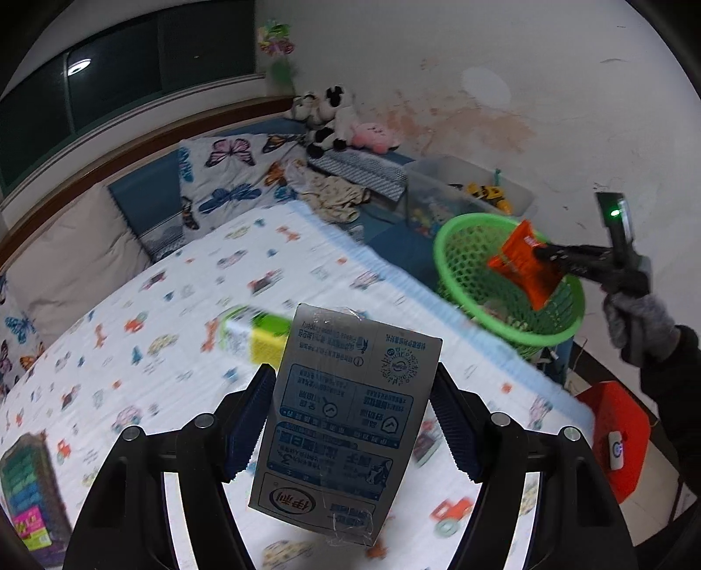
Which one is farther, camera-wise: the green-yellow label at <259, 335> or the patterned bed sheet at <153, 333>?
the patterned bed sheet
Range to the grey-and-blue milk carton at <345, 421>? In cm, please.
around 9.2 centimeters
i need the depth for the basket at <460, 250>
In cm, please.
around 45.9 centimeters
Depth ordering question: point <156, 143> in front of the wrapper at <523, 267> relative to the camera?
no
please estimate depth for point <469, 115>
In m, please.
around 0.837 meters
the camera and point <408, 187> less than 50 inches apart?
yes
